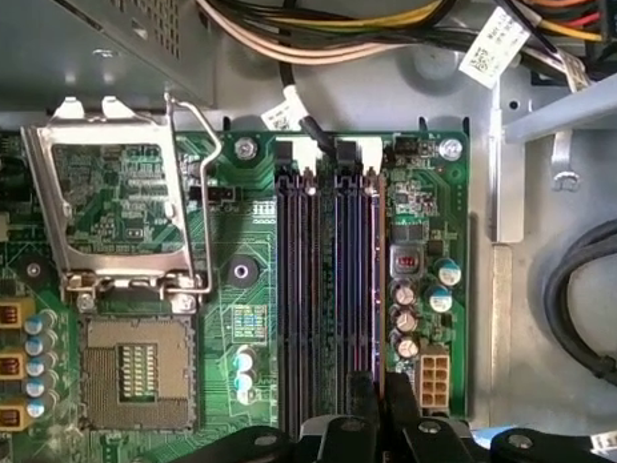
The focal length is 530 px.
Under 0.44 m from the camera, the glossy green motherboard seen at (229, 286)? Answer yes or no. yes
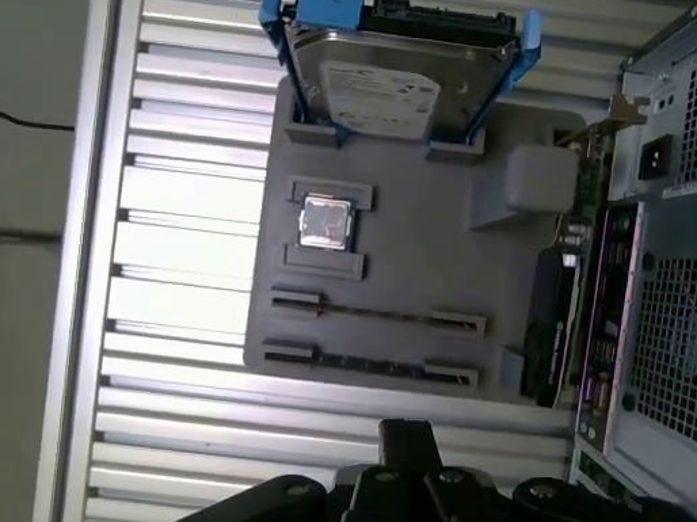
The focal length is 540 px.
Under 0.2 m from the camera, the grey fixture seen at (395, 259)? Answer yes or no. no
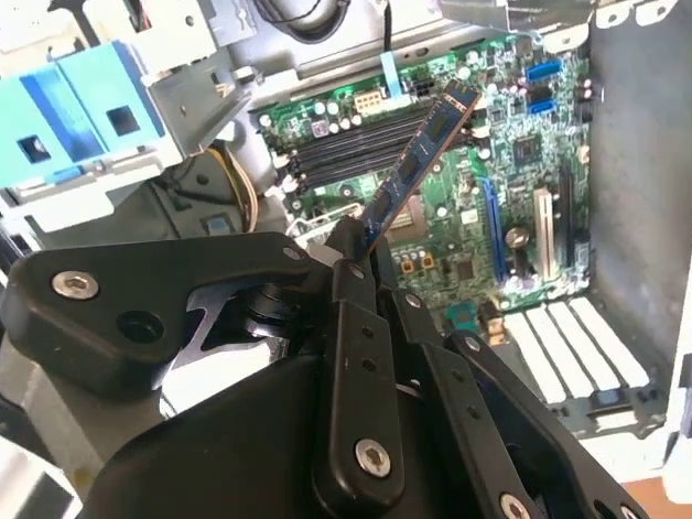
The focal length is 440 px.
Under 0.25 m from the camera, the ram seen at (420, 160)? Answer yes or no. yes
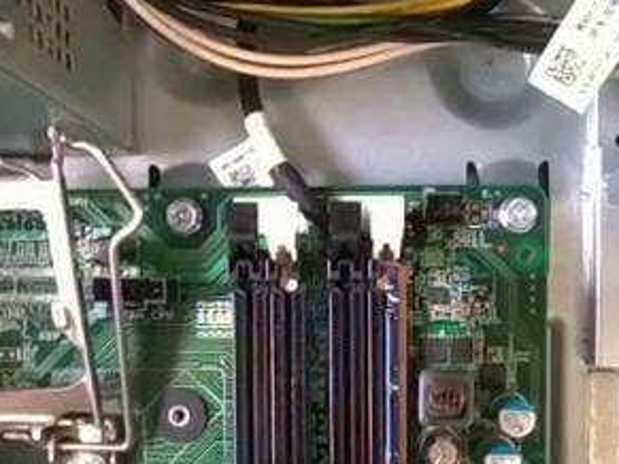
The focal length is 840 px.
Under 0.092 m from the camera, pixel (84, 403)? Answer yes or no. no
